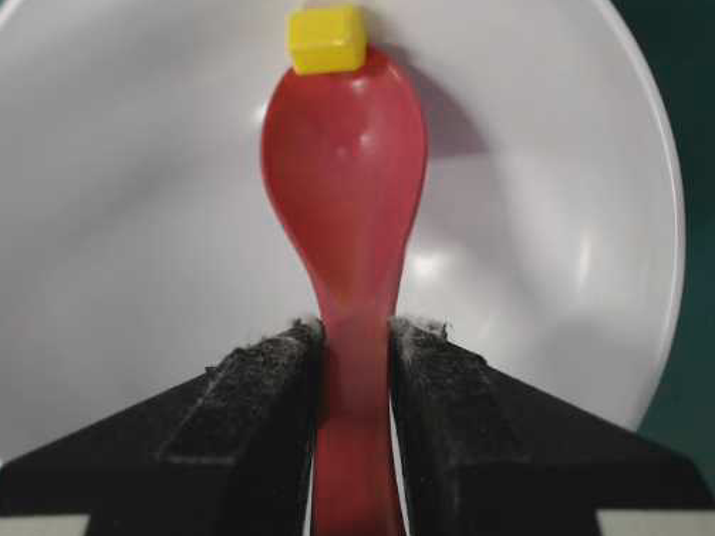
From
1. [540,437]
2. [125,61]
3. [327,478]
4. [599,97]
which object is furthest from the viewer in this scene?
[125,61]

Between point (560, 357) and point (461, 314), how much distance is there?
0.111 feet

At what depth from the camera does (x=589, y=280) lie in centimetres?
18.9

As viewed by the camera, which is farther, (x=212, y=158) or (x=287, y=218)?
(x=212, y=158)

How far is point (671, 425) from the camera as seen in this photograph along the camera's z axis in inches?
8.75

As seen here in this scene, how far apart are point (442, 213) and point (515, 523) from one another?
0.145m

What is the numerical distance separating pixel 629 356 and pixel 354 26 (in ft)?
0.276

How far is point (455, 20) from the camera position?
0.634 feet

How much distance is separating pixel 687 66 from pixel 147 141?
129 millimetres

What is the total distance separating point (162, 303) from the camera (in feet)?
0.740

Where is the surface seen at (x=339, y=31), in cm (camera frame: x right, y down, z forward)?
(-0.4, -4.7, 18.7)

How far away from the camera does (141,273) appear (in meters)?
0.224

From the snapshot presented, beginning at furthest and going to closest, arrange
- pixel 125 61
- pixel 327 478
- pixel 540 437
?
pixel 125 61 → pixel 327 478 → pixel 540 437

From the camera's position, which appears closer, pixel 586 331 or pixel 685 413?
pixel 586 331

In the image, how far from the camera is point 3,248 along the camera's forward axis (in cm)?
20.1

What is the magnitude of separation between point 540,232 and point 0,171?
0.117 m

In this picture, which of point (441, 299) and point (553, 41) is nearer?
point (553, 41)

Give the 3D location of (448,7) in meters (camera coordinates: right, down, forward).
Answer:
(0.019, -0.053, 0.192)

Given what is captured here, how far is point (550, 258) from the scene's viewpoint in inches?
7.93

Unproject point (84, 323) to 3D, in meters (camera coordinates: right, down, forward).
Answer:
(-0.063, 0.013, 0.213)

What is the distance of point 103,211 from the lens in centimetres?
21.8

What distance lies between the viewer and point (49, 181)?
0.207 meters
